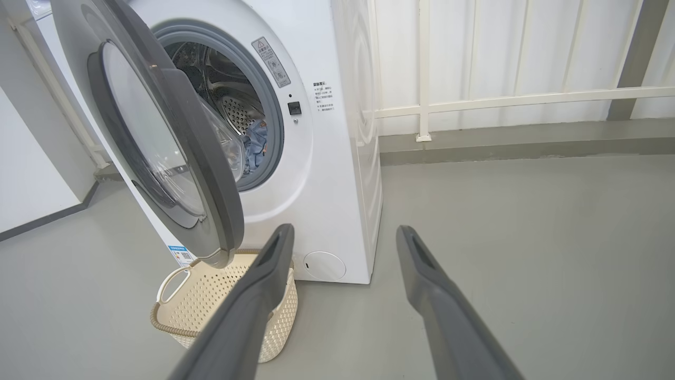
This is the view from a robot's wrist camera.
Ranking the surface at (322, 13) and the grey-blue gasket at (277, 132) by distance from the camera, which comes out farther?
The grey-blue gasket at (277, 132).
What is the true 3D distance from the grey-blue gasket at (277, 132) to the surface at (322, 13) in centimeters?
Roughly 21.0 cm.
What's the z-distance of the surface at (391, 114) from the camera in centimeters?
Roughly 119.1 cm.
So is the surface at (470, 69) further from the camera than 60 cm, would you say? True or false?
True.
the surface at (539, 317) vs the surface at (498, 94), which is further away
The surface at (498, 94).
